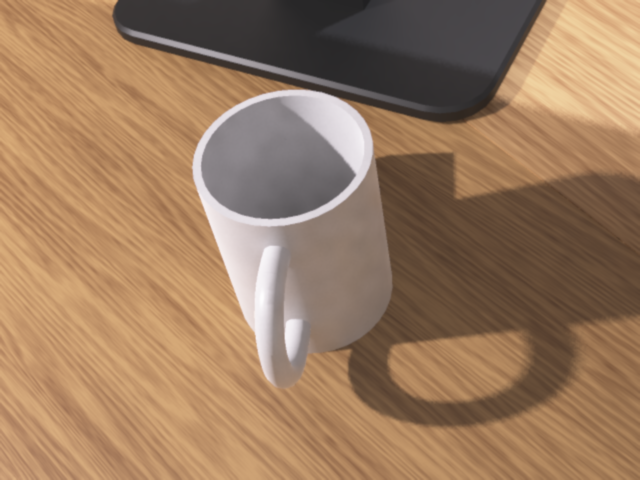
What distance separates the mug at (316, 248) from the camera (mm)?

346

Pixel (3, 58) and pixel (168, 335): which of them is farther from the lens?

pixel (3, 58)

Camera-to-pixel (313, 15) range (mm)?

511

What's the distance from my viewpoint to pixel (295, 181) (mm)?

410

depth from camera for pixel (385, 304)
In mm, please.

405

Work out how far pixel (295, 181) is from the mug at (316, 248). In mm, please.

70

